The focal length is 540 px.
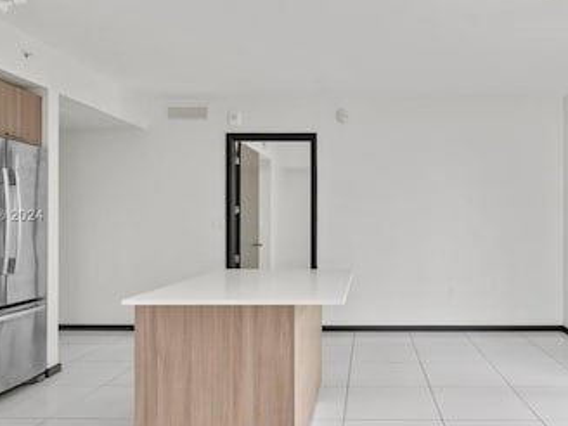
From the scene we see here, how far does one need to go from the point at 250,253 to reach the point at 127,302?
450 cm

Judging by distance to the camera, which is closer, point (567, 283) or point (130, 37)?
point (130, 37)

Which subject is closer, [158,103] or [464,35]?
[464,35]

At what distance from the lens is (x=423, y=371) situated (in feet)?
14.2

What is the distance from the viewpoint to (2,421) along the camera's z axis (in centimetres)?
367

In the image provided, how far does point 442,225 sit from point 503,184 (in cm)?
82

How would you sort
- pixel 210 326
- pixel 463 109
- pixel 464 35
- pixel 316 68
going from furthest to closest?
pixel 463 109 > pixel 316 68 > pixel 464 35 > pixel 210 326

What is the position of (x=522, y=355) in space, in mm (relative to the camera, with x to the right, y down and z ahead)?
(2190, 1318, 4681)

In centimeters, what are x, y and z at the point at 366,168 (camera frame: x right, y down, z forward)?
(92, -49, 589)

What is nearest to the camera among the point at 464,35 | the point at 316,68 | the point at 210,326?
the point at 210,326

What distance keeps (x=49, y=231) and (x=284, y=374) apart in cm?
293

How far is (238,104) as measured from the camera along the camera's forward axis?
6.09 meters

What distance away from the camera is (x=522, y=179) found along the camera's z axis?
5641 mm

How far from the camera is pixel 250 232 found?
6809 millimetres

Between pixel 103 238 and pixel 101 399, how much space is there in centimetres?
266

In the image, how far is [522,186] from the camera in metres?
5.64

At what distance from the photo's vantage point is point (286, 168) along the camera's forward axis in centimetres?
959

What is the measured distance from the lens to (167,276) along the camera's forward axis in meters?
6.28

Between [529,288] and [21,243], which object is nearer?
[21,243]

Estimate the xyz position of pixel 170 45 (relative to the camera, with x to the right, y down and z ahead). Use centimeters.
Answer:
(-84, -130, 442)

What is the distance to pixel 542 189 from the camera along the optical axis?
5600 millimetres

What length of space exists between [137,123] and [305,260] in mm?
4509

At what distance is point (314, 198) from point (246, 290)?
335 cm
